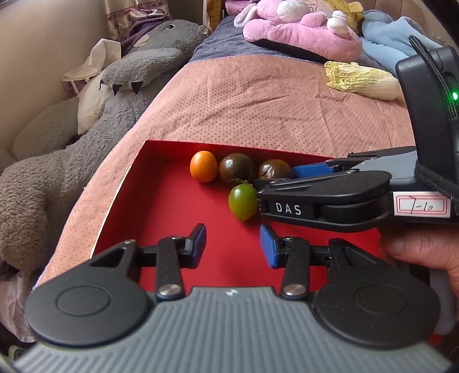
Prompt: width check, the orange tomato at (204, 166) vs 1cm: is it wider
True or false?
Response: True.

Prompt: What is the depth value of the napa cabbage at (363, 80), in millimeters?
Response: ~389mm.

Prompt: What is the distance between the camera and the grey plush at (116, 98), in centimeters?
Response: ~62.6cm.

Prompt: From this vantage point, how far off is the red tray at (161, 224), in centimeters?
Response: ~19.6cm.

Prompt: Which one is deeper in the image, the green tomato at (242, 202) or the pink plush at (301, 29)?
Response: The pink plush.

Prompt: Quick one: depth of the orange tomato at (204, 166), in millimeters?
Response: ~215mm.

